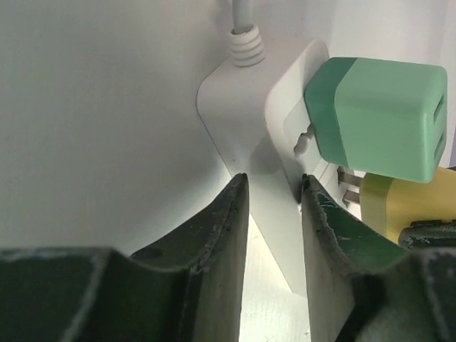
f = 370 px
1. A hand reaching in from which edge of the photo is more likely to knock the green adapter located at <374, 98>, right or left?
right
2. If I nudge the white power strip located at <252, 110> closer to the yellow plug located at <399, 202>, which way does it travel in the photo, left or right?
right
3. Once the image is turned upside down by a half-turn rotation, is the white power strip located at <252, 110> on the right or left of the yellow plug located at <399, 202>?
right
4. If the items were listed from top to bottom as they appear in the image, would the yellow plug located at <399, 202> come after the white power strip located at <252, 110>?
yes
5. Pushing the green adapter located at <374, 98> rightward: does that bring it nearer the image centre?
no
